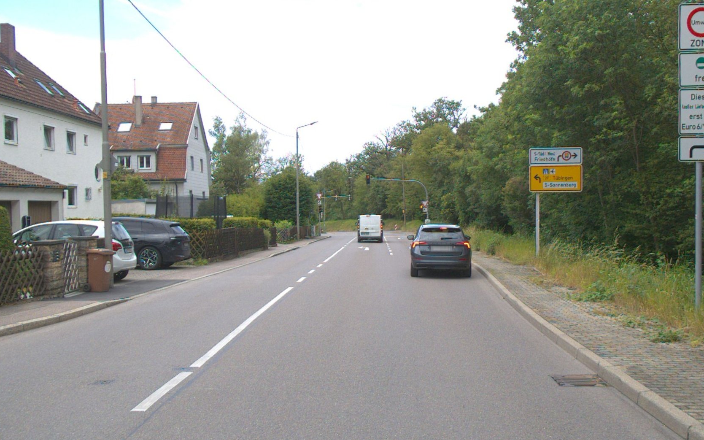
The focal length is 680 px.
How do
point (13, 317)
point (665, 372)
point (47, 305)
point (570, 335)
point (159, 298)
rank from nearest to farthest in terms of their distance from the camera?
point (665, 372)
point (570, 335)
point (13, 317)
point (47, 305)
point (159, 298)

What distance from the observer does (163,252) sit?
22984 mm

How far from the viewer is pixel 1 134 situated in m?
33.2

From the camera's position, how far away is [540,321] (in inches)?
409

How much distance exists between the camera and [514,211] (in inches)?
1721

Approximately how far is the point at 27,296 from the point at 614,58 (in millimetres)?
18731

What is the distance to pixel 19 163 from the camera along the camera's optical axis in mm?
31810

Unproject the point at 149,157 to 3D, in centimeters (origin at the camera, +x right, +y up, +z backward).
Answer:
(-1753, 512, -5928)

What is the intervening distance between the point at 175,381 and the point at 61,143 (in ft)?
107

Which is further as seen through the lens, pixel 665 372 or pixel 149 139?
pixel 149 139

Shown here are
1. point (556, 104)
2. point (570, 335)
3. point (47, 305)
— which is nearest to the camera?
point (570, 335)

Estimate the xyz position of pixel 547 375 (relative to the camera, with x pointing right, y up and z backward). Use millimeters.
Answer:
(2077, -1580, -7238)

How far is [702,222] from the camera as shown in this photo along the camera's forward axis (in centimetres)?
1931

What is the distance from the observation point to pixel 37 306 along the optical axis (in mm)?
13077

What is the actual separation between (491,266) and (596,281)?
9.41 metres

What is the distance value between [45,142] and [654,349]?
32.8 metres

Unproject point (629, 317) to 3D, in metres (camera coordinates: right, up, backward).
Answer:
(4.44, -1.48, -10.89)

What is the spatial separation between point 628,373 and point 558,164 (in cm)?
1540

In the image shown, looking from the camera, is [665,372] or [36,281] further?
[36,281]

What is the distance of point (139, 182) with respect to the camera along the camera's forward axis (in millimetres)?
51020

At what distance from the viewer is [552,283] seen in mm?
16823

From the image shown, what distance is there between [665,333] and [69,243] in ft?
40.7

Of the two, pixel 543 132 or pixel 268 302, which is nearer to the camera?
pixel 268 302
